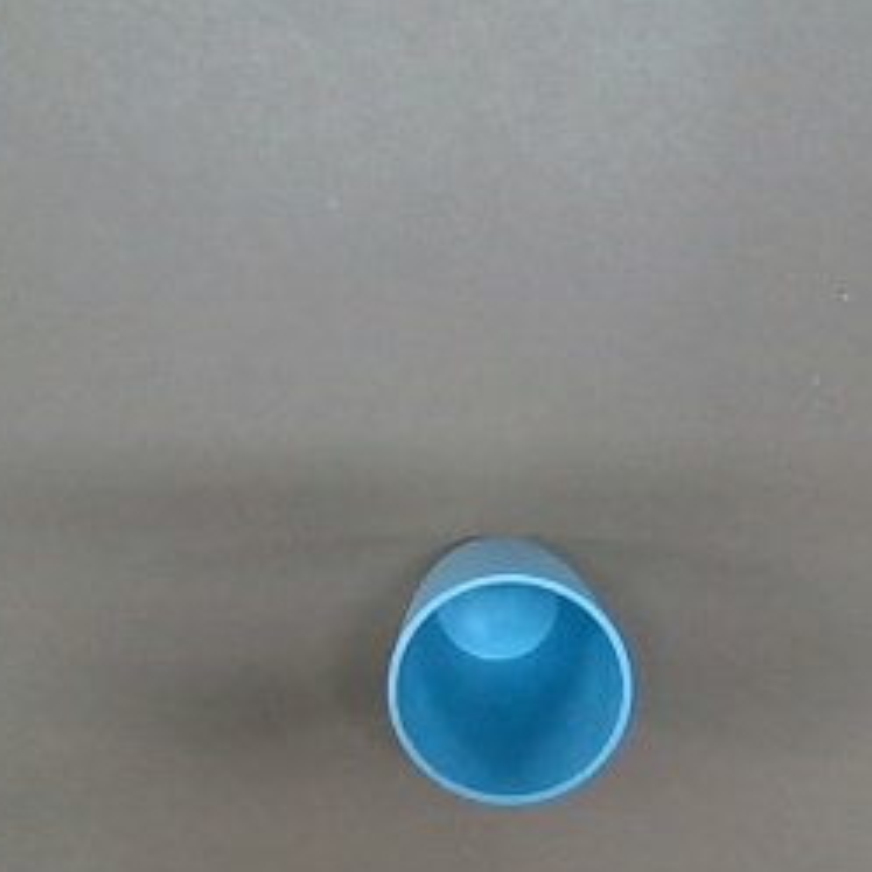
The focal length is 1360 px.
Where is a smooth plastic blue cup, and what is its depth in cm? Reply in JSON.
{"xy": [513, 674], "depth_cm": 53.6}
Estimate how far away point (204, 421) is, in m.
0.517
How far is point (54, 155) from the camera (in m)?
0.492
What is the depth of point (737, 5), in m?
0.485
